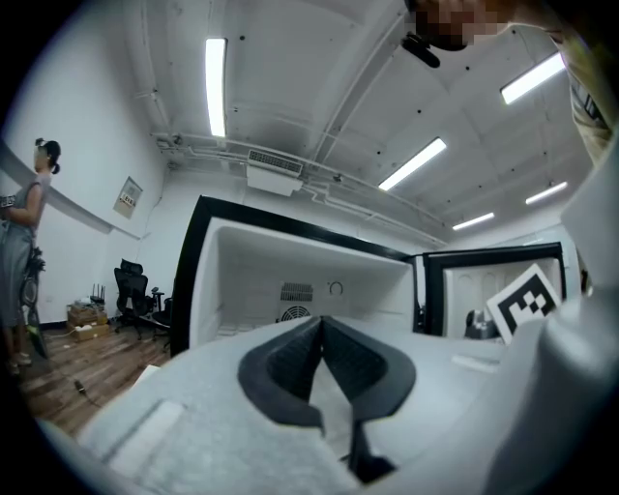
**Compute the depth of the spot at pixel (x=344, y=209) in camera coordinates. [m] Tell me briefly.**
About 2.88 meters.

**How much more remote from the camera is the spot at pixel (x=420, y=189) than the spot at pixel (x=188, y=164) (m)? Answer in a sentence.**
I'd say 0.81 meters.

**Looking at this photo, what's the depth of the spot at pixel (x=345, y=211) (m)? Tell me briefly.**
About 2.96 meters.

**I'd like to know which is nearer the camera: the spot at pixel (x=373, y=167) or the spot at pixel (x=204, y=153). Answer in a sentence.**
The spot at pixel (x=204, y=153) is in front.

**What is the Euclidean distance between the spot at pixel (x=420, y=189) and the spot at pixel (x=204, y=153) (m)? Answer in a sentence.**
I get 4.59 meters.

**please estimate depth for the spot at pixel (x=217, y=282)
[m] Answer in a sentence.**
I'd say 0.18 meters.

